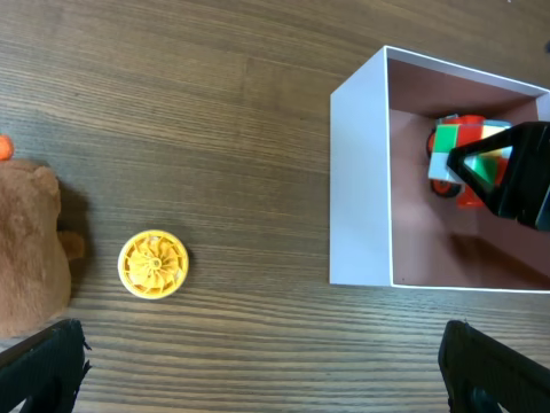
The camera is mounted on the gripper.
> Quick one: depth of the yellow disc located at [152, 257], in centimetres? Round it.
27
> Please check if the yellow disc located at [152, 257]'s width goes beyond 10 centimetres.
no
